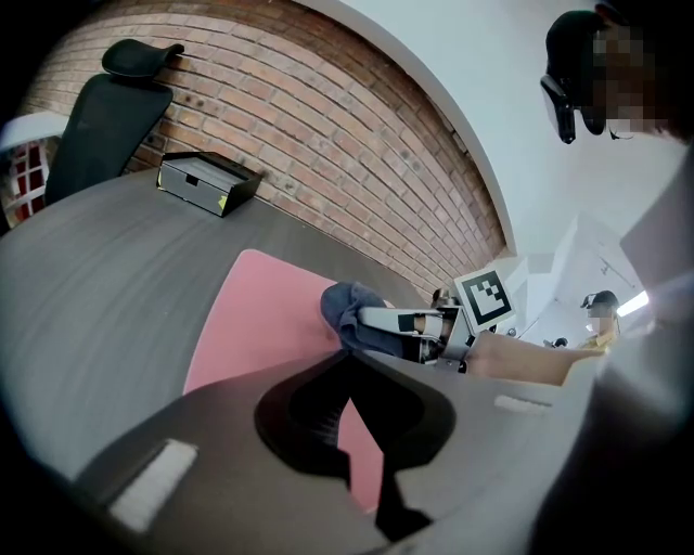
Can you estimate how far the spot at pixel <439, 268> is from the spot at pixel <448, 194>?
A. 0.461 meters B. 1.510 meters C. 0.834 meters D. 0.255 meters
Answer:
A
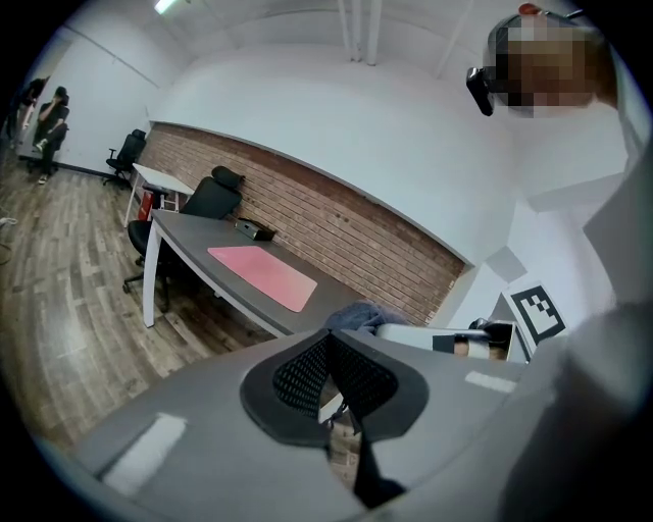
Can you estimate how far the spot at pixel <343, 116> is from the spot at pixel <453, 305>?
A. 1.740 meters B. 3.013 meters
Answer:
A
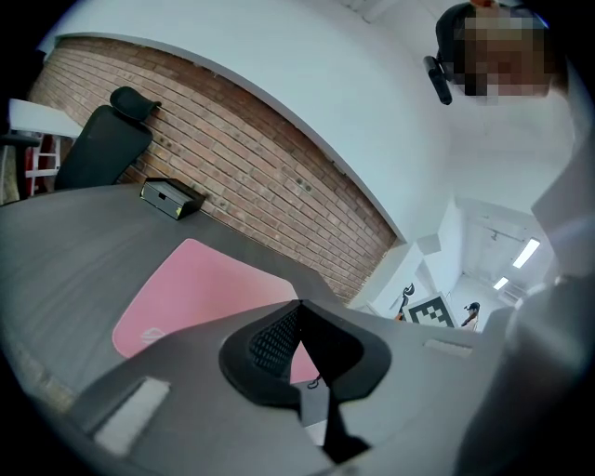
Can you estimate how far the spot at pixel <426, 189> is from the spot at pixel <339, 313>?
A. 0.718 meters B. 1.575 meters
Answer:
B
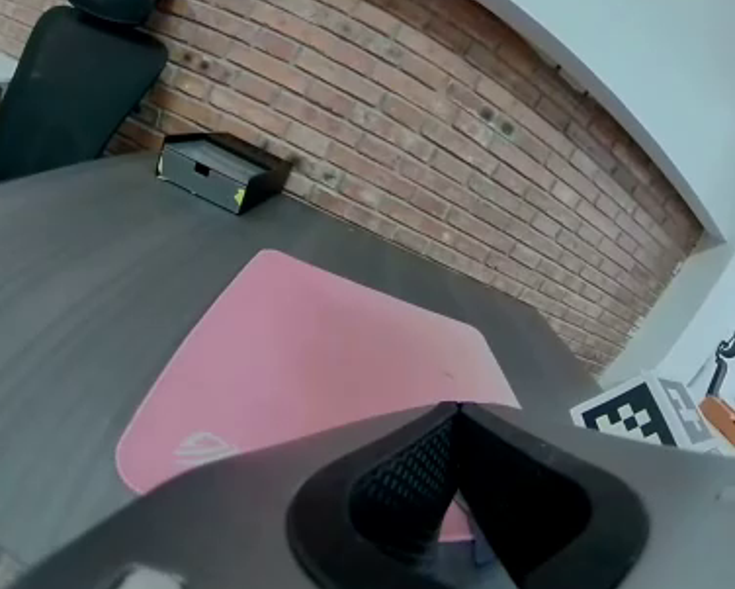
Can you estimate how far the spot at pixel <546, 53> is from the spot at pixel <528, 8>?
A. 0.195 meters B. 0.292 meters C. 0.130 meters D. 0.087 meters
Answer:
A
